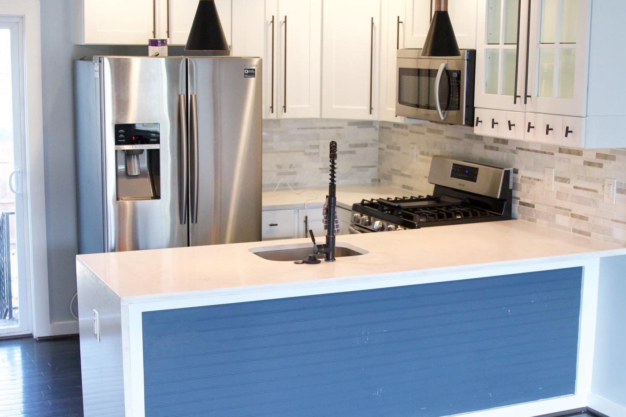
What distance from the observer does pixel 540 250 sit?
159 inches

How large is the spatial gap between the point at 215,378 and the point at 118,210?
169 centimetres

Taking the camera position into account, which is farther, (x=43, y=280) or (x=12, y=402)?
(x=43, y=280)

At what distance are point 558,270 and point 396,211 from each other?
1.11 m

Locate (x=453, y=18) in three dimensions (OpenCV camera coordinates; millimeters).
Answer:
(789, -1071, 4791)

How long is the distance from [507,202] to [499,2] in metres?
1.14

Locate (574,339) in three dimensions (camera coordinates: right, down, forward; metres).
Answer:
(1.35, 0.67, 4.33)

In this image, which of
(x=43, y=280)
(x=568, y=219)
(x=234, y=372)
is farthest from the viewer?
(x=43, y=280)

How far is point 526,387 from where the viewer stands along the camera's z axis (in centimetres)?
422

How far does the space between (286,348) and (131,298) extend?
0.77 metres

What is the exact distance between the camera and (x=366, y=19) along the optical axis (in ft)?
18.2

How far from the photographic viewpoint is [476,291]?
4.02 meters

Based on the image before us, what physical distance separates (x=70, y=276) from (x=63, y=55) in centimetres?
141

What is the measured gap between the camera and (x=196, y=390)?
3.54m

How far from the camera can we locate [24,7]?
525 centimetres

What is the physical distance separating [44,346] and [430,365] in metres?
2.66

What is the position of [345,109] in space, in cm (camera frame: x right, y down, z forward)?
(22, -66, 568)

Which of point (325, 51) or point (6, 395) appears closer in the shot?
point (6, 395)

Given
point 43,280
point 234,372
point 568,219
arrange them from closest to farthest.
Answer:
point 234,372, point 568,219, point 43,280

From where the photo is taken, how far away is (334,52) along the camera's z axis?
5613mm

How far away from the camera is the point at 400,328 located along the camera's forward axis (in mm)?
3869

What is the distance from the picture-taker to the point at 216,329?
3.54 m

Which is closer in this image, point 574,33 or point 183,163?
point 574,33
